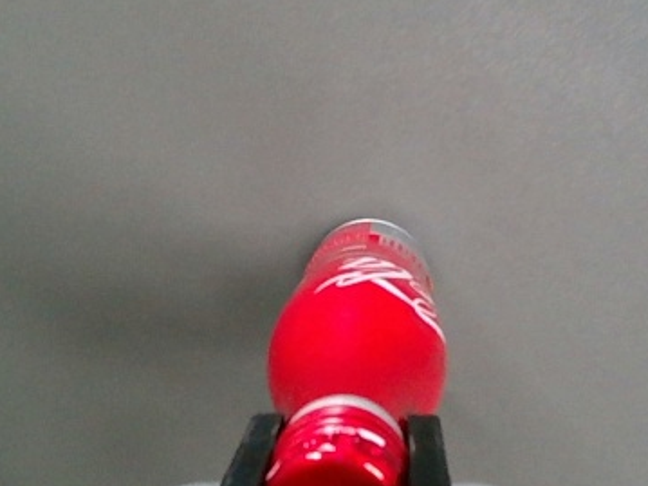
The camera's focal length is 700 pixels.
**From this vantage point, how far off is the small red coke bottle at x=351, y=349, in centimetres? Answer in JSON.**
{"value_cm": 16.6}

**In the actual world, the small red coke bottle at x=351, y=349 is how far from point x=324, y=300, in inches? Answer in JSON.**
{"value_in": 0.9}

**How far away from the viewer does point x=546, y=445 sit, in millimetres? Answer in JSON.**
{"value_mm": 326}

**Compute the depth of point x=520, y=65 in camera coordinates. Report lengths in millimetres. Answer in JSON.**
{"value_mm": 296}

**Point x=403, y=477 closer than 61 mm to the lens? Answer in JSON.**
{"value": false}

